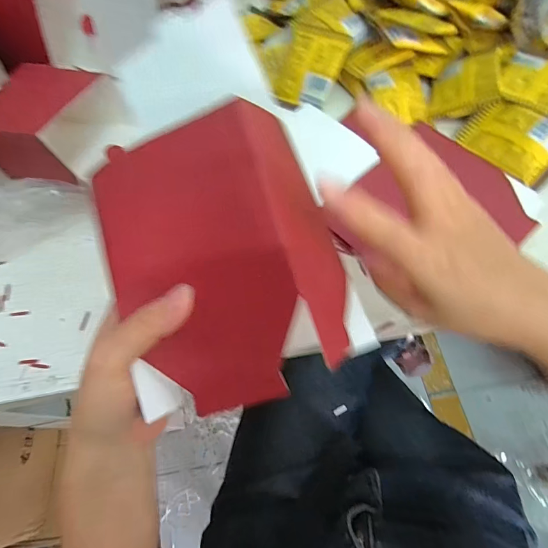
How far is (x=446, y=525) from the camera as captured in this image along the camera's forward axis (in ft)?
1.09

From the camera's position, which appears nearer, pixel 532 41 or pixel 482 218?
pixel 482 218

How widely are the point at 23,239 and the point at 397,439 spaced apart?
453 mm

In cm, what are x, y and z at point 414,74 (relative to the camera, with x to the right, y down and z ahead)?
(15.9, -22.6, 40.4)

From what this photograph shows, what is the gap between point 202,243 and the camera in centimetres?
19.0

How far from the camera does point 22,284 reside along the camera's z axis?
0.34 metres

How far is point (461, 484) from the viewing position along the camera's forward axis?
1.215 ft

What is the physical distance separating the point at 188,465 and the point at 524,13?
1.06 m

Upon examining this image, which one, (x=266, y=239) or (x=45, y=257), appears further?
(x=45, y=257)

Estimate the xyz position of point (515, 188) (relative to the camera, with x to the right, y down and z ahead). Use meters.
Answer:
(0.232, -0.083, 0.342)

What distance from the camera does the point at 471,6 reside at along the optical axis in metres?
0.39

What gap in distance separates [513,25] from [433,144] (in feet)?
0.53

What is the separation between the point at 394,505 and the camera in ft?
1.13

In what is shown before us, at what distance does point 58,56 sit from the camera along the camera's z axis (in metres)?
0.40

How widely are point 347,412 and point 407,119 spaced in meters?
0.33

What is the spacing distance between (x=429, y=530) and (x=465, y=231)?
11.63 inches

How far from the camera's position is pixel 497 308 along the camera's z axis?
7.57 inches

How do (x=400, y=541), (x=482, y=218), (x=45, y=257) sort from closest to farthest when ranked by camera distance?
(x=482, y=218) → (x=400, y=541) → (x=45, y=257)

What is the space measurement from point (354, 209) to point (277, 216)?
3.8cm

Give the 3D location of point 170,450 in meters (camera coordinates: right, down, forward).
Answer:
(-0.267, 0.454, 0.916)

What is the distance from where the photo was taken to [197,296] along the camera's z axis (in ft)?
0.63

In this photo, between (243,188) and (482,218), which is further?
(482,218)

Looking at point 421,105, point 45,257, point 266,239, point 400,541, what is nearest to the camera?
point 266,239
